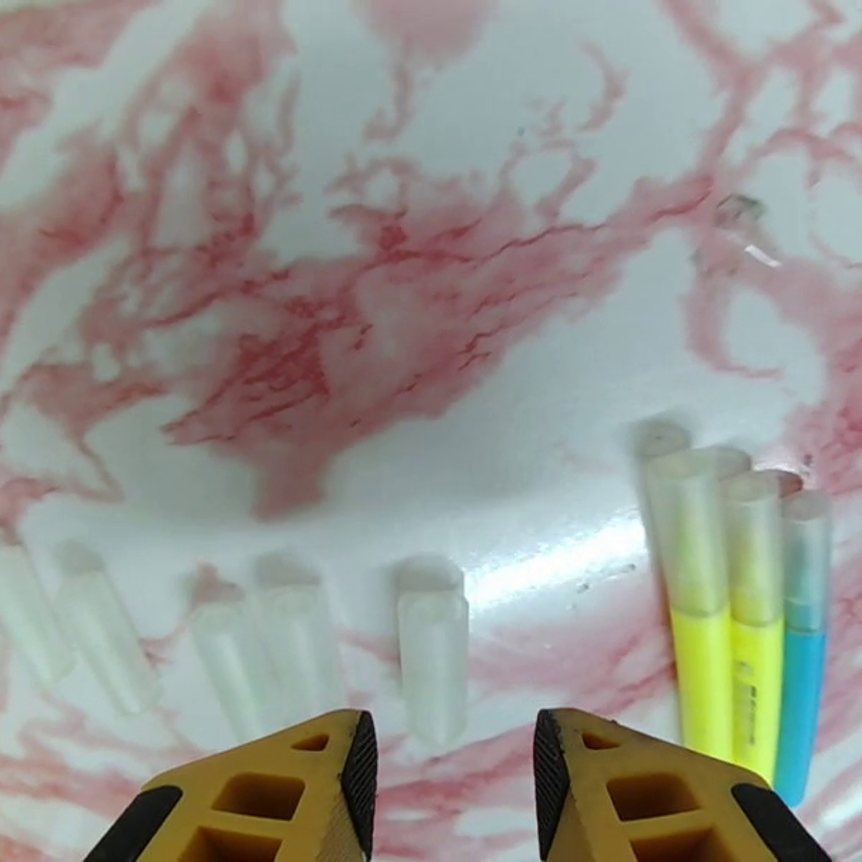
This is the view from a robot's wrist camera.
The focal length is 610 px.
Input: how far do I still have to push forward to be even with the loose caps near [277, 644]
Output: 38 mm
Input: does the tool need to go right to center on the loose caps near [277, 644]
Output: No
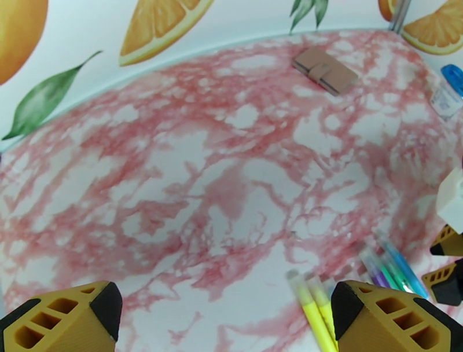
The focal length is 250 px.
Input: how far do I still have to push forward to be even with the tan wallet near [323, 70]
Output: 347 mm
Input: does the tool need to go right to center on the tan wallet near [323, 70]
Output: Yes
